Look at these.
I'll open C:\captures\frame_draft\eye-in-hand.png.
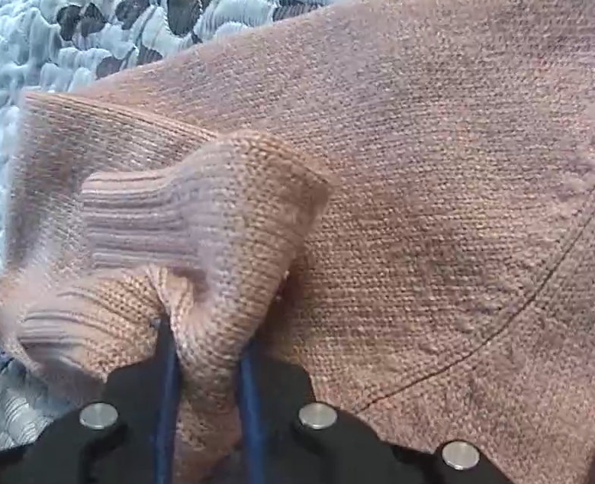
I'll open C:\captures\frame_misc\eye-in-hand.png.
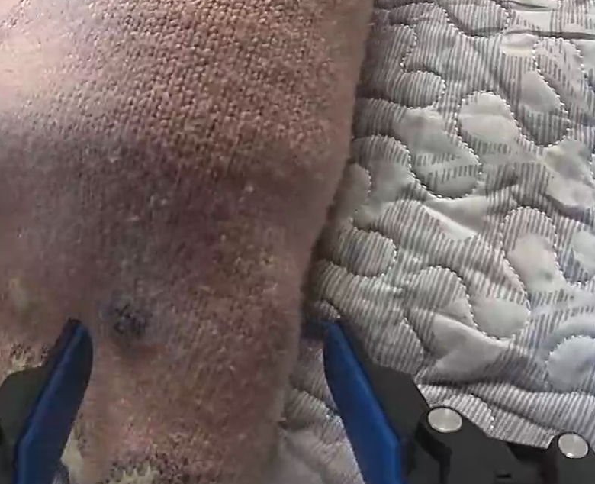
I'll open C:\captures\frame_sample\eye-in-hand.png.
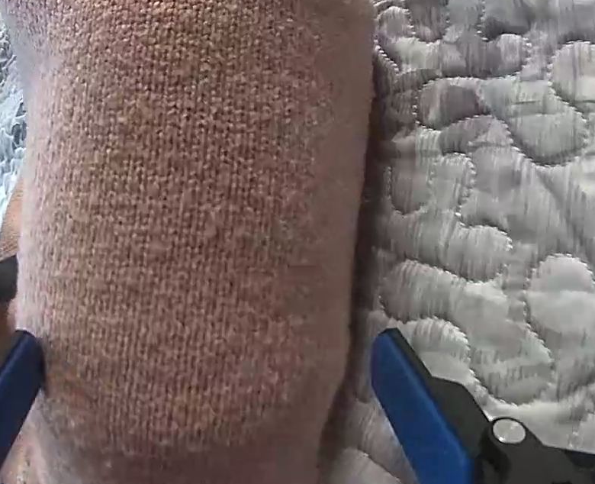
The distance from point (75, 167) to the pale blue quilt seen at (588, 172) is 14.6 centimetres.
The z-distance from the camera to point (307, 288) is 13.1 centimetres.
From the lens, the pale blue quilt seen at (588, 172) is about 12.0 centimetres away.
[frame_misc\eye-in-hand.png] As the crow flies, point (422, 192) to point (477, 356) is 5.7 centimetres.
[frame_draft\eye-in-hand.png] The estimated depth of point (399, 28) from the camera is 14.0 centimetres.
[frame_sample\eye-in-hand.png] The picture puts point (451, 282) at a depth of 15.0 centimetres.
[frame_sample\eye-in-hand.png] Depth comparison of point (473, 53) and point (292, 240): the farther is point (473, 53).
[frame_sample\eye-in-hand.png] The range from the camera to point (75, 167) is 11.1 centimetres.
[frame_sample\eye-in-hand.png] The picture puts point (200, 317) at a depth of 11.5 centimetres.
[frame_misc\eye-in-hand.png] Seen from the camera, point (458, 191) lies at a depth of 15.0 centimetres.
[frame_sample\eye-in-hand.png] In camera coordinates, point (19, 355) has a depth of 10.2 centimetres.
